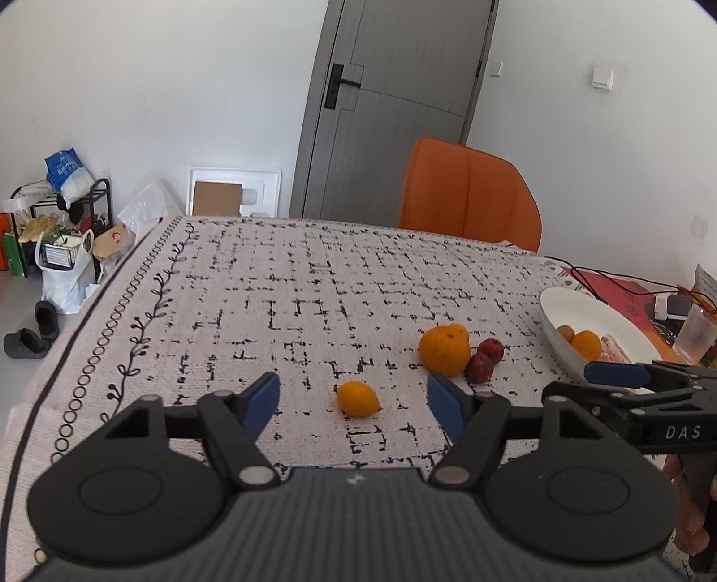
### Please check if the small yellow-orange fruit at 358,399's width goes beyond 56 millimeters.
No.

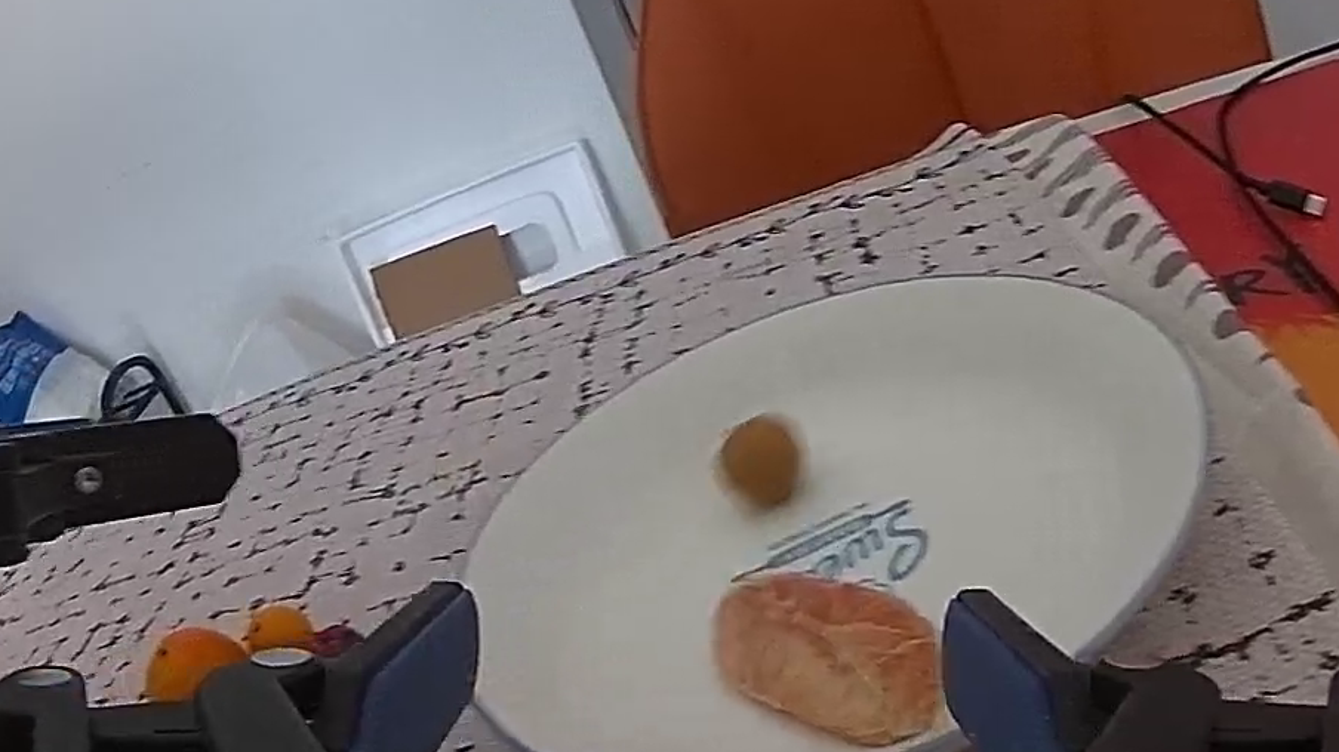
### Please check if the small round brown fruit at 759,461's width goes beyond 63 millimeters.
No.

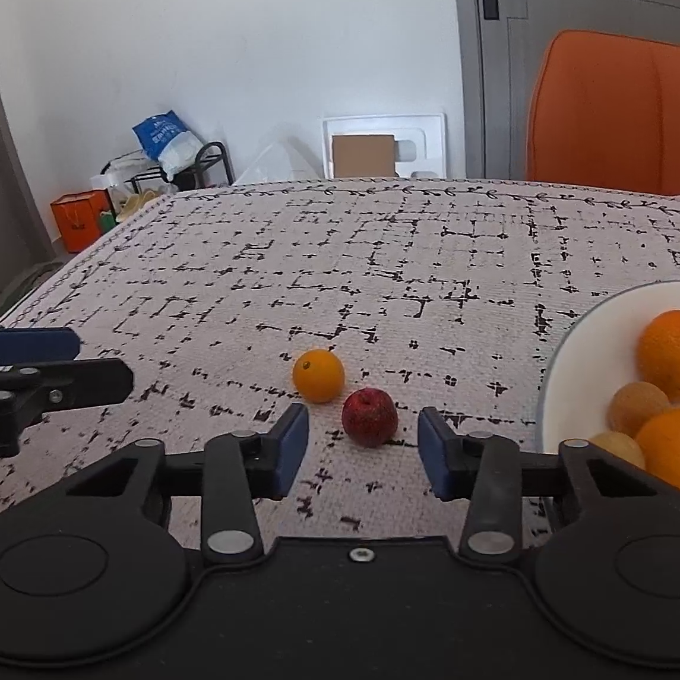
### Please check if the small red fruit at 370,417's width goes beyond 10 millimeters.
Yes.

